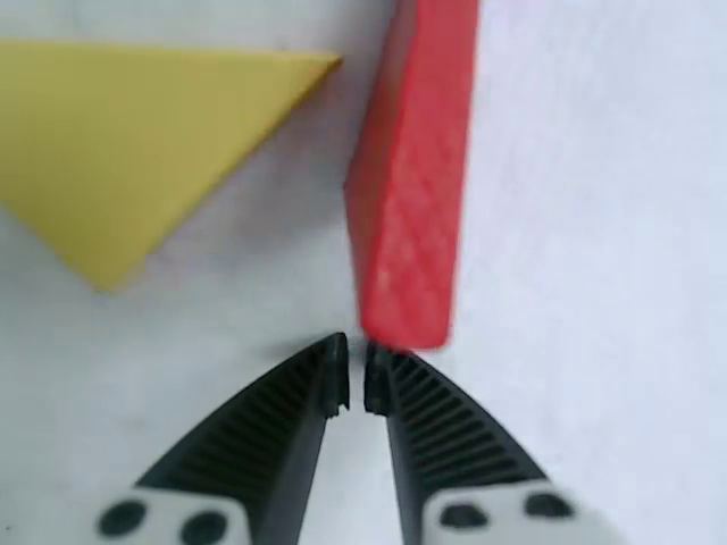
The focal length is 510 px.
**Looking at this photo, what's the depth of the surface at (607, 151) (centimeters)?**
10.3 centimeters or so.

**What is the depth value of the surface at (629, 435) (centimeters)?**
Close to 12.6 centimeters.

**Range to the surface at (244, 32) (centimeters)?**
It's roughly 9.6 centimeters from the lens.

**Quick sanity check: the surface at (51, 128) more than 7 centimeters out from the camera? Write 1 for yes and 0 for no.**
1

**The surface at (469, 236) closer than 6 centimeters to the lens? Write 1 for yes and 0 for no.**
0

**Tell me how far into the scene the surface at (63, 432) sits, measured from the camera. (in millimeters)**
I'd estimate 125 millimeters.

